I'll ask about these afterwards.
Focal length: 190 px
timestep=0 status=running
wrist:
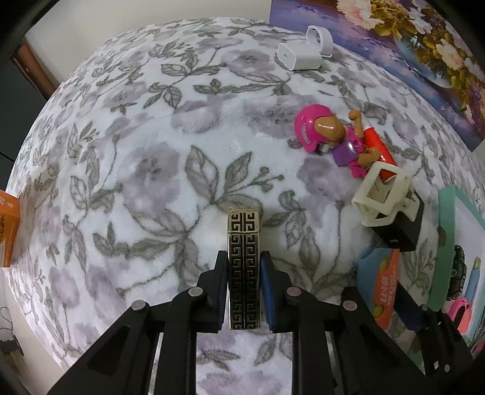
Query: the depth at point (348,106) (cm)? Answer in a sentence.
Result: Measured from the camera, point (348,106) is 15.2 cm away.
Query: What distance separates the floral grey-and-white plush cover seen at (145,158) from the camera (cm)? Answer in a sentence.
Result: In camera coordinates, the floral grey-and-white plush cover seen at (145,158) has a depth of 14.7 cm.
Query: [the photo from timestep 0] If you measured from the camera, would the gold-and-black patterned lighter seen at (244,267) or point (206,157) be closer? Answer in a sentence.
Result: For the gold-and-black patterned lighter seen at (244,267) versus point (206,157), closer to the camera is the gold-and-black patterned lighter seen at (244,267).
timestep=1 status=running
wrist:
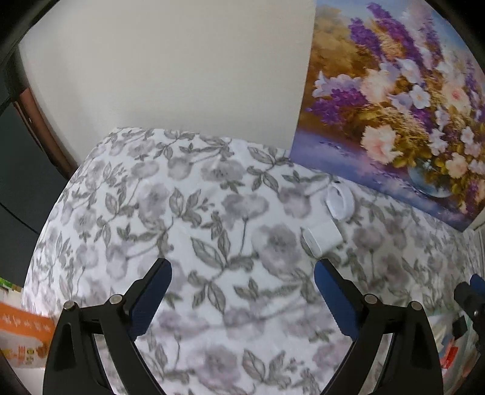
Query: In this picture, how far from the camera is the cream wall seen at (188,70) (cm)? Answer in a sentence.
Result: The scene depth at the cream wall seen at (188,70) is 27.6 cm.
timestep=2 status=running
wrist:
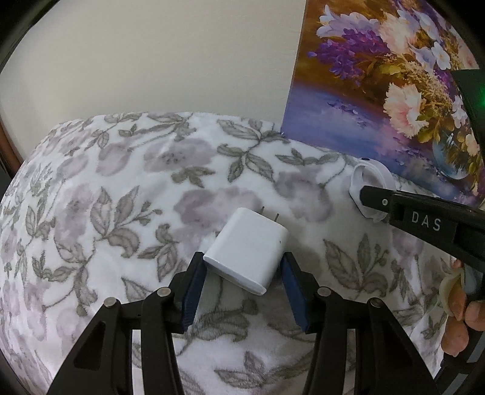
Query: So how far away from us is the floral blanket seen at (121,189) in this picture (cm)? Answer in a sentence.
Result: Along the camera's viewing axis, the floral blanket seen at (121,189) is 15.1 cm out.
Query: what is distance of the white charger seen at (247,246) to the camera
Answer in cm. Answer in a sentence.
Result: The range from the camera to the white charger seen at (247,246) is 10.5 cm.
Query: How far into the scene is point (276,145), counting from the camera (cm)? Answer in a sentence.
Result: The scene depth at point (276,145) is 20.0 cm.
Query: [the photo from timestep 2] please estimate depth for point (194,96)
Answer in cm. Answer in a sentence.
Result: Point (194,96) appears at a camera distance of 21.3 cm.
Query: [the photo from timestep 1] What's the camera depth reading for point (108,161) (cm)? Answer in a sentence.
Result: The estimated depth of point (108,161) from the camera is 34.5 cm.
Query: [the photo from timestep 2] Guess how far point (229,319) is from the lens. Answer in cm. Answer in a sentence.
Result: Point (229,319) lies at roughly 10.5 cm from the camera.
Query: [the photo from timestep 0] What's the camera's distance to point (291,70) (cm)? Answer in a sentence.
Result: The depth of point (291,70) is 17.6 cm.
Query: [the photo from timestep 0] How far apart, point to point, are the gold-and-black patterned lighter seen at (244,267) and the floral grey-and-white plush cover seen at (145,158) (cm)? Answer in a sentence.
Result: The direct distance between the gold-and-black patterned lighter seen at (244,267) and the floral grey-and-white plush cover seen at (145,158) works out to 12.5 cm.
